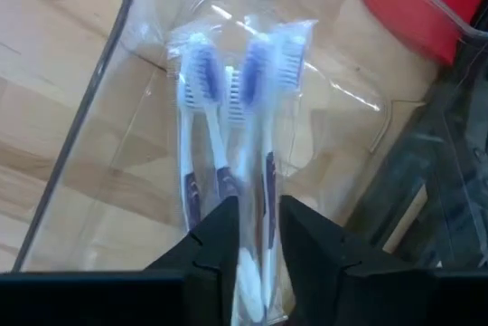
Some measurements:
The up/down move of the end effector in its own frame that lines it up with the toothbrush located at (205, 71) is 4.6 centimetres up.
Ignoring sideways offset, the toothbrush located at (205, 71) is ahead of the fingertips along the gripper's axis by 4.5 centimetres.
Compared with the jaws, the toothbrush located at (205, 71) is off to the left.
